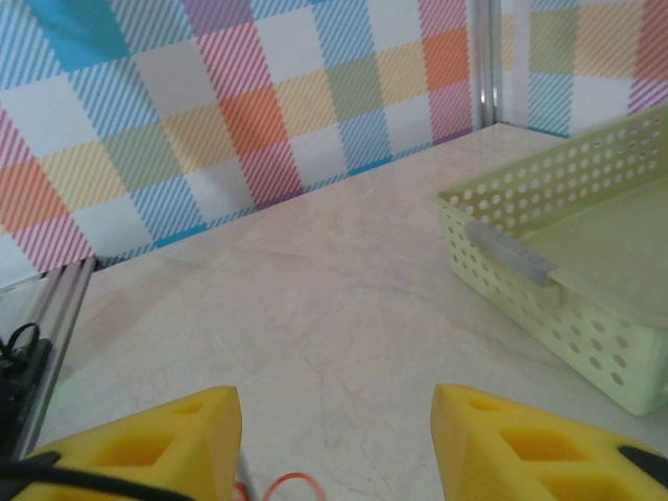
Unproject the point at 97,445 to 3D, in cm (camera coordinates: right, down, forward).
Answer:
(-3.8, 3.2, 6.6)

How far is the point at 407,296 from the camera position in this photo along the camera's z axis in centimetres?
38.0

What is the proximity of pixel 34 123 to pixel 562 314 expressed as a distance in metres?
0.65

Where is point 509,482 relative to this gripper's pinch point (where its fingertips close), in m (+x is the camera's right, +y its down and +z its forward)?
(0.023, -0.003, -0.037)

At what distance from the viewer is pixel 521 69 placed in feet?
2.20

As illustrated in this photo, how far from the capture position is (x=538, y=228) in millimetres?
411

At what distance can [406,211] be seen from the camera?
1.708 ft

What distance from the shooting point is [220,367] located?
358 mm

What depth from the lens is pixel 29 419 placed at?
0.36m

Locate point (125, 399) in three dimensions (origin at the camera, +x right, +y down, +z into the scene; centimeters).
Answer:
(-17.6, 12.8, 35.2)

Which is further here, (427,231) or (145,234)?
(145,234)

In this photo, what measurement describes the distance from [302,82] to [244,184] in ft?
0.60

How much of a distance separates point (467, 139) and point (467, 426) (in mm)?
682

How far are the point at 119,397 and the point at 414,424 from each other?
10.10 inches

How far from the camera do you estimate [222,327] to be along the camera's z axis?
408mm

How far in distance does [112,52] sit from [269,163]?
262mm

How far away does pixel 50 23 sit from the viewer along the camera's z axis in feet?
1.65

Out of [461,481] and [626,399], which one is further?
[626,399]

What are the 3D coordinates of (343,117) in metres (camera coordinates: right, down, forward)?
(0.025, -0.225, 0.684)

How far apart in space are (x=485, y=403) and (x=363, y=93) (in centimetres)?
66.6

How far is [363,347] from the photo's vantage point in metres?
0.34

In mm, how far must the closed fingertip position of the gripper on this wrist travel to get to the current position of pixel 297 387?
238

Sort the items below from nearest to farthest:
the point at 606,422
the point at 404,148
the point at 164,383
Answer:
the point at 606,422, the point at 164,383, the point at 404,148

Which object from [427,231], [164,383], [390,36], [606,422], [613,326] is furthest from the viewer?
[390,36]

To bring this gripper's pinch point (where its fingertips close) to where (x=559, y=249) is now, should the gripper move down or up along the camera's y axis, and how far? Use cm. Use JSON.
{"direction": "up", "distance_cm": 3.7}

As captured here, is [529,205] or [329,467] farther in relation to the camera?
[529,205]

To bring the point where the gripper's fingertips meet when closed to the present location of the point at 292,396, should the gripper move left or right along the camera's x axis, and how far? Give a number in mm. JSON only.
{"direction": "left", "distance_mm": 29}
